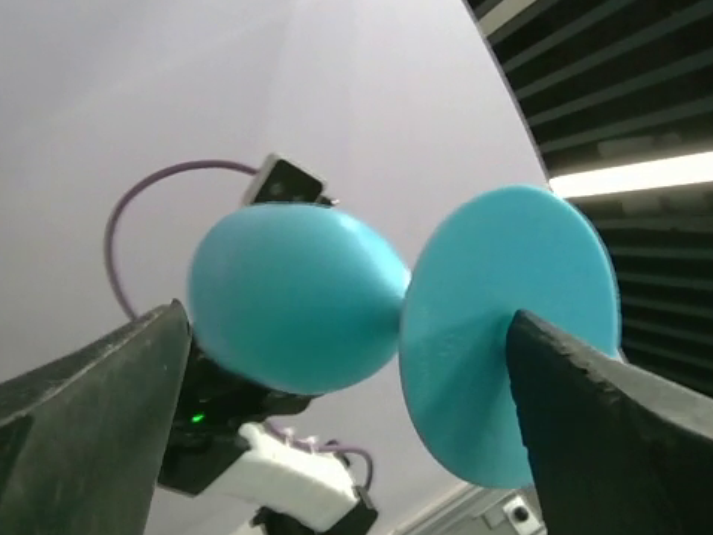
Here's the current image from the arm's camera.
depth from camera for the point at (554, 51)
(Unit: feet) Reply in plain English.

Estimated at 9.9 ft.

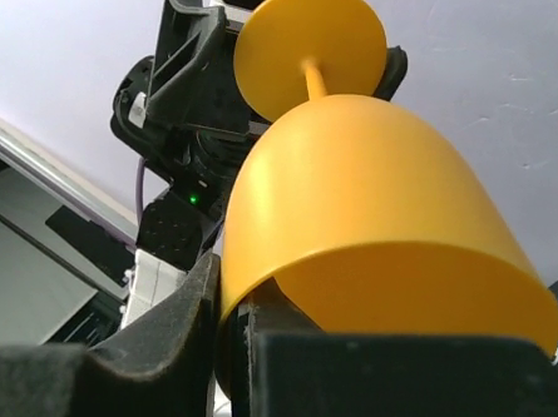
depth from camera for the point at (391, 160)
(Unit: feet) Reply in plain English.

Estimated at 0.4 ft.

